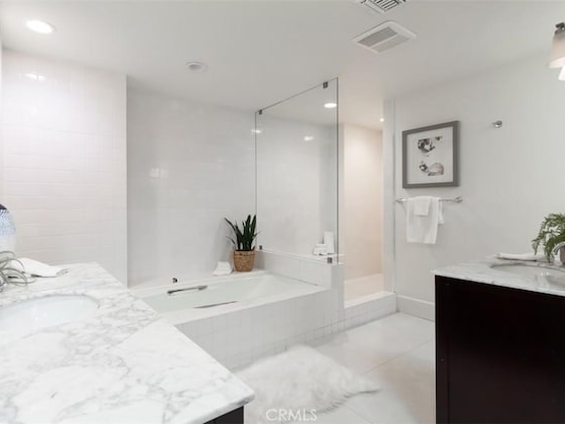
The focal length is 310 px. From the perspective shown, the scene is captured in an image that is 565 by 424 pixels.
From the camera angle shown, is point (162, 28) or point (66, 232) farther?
point (66, 232)

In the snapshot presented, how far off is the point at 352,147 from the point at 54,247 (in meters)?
3.63

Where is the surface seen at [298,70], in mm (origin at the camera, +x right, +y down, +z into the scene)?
(128, -1210, 2640)

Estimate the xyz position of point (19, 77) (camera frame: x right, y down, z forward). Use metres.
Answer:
(-1.95, -1.00, 2.17)

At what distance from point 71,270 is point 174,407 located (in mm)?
1408

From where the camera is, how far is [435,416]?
165 centimetres

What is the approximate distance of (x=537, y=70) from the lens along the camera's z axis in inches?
98.1

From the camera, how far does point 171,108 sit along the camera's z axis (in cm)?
321

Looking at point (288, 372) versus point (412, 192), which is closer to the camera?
point (288, 372)

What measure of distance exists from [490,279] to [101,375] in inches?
58.7

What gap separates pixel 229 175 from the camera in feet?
12.0

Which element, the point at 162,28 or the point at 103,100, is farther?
the point at 103,100

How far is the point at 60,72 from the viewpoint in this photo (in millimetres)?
2321

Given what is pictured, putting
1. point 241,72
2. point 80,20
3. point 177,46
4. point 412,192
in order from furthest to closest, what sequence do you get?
point 412,192 > point 241,72 > point 177,46 > point 80,20

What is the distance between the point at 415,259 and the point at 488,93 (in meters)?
1.64

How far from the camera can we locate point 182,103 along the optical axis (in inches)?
129

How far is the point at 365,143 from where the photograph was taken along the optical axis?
14.9 feet

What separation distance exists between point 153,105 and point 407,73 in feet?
8.04

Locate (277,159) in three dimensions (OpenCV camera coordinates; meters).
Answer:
(-0.07, -0.65, 3.78)

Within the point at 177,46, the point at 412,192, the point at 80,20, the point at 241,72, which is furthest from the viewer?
the point at 412,192

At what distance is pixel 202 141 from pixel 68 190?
1.48 metres

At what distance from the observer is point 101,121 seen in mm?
2494

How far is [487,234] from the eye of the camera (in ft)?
9.05
